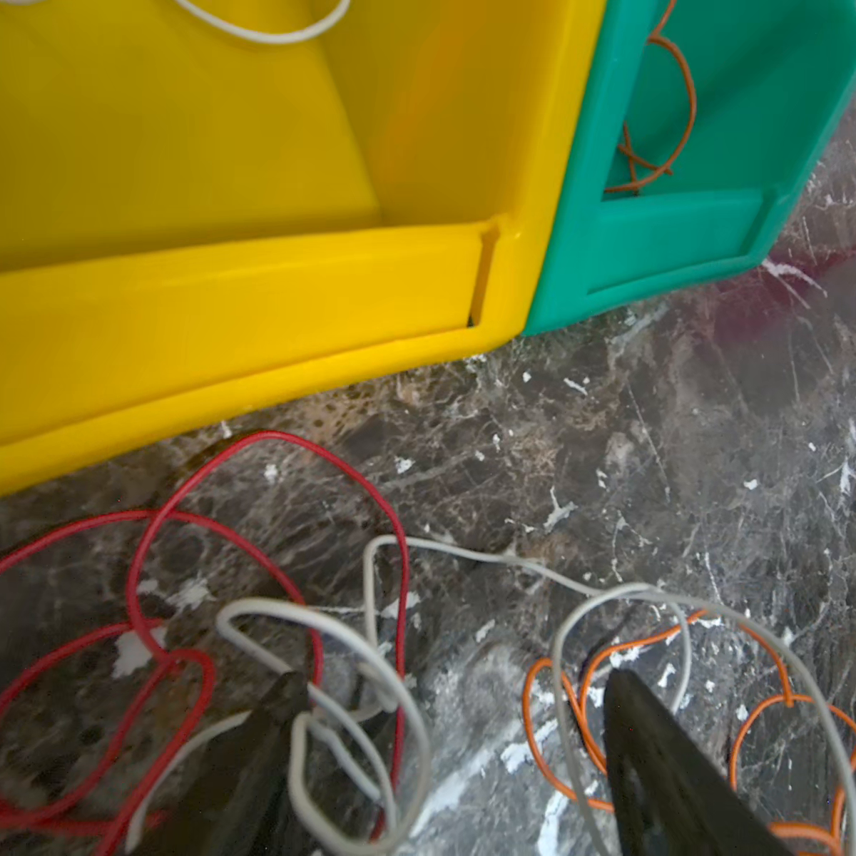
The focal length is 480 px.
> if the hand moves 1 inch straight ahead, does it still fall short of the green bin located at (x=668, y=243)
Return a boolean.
true
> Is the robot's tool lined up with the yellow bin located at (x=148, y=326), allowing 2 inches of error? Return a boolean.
false
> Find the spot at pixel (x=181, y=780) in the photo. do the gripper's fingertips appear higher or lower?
higher
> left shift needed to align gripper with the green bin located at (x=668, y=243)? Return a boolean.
false
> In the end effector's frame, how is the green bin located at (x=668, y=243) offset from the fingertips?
right 61 millimeters, up 70 millimeters and forward 84 millimeters
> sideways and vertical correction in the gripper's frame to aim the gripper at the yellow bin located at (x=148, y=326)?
left 45 millimeters and up 69 millimeters
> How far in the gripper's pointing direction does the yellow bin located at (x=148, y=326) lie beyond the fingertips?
6 millimeters
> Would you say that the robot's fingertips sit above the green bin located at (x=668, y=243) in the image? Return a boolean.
false
